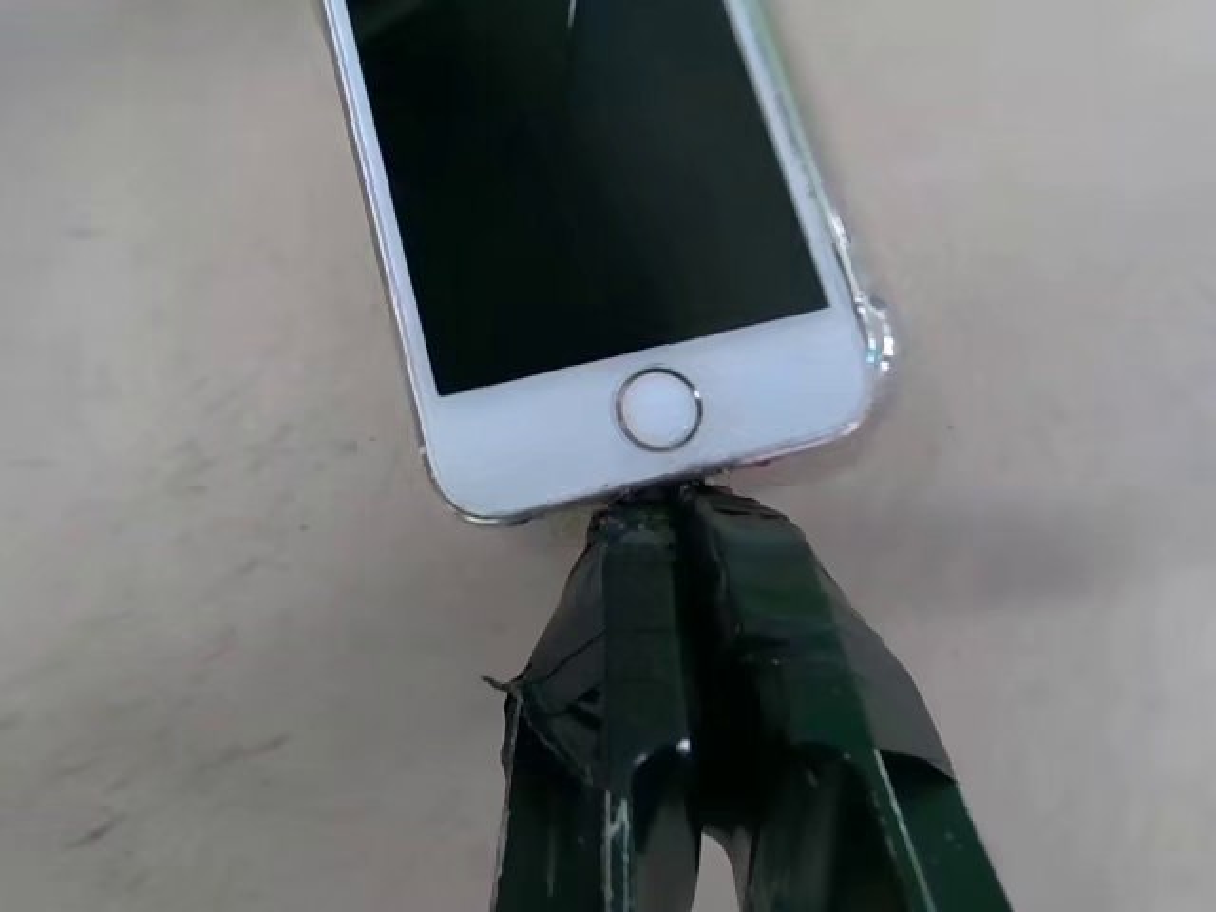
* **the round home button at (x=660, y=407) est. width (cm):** 1.1
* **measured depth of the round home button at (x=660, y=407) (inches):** 3.8
